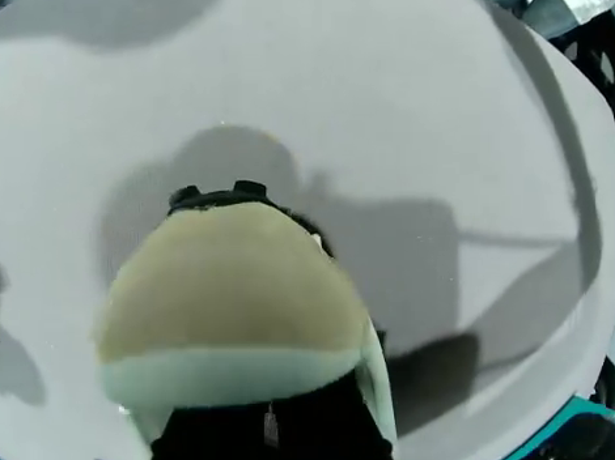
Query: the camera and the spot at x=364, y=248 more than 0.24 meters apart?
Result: No
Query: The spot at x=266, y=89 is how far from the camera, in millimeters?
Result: Its depth is about 148 millimeters.
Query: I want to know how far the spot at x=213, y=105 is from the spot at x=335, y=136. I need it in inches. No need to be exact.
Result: Straight line: 3 inches.
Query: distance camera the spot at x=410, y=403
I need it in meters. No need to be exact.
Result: The depth is 0.17 meters.
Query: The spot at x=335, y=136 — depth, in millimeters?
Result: About 156 millimeters.
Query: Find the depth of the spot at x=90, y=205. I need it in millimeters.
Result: About 127 millimeters from the camera.
